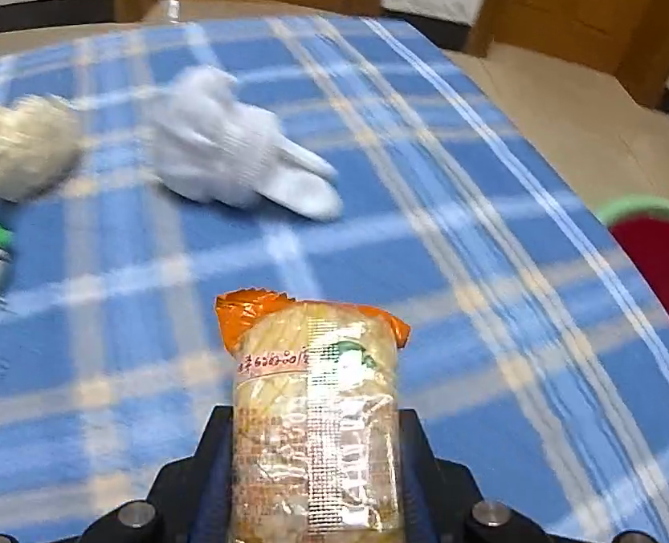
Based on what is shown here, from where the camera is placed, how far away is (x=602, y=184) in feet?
4.36

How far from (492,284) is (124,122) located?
217 mm

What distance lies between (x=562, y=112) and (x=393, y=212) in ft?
5.43

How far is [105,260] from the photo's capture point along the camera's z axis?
0.635 feet

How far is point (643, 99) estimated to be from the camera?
185.6 cm

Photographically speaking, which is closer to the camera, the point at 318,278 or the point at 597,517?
the point at 597,517

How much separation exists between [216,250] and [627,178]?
1579 millimetres

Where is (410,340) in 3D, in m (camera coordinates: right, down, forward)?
(0.030, 0.026, 0.188)

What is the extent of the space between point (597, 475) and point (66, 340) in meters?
0.21

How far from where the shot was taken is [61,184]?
0.722 ft

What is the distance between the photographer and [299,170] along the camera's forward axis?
0.720 ft

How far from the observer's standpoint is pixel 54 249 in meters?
0.19

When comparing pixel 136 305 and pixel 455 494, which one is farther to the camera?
pixel 136 305

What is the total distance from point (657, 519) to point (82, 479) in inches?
8.37

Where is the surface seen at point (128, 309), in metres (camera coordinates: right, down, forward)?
(-0.080, 0.014, 0.180)

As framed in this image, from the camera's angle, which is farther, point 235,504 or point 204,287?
point 204,287

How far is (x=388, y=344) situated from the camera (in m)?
0.12

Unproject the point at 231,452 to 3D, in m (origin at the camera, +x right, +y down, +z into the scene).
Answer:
(-0.023, 0.041, 0.104)

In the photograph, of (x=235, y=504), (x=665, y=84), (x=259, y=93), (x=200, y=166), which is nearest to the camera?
(x=235, y=504)

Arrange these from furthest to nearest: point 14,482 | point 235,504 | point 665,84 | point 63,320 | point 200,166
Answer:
1. point 665,84
2. point 200,166
3. point 63,320
4. point 14,482
5. point 235,504

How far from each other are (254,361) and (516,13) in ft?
7.15

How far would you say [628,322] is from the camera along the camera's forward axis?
0.688 feet

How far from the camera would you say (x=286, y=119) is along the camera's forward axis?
27.5 cm
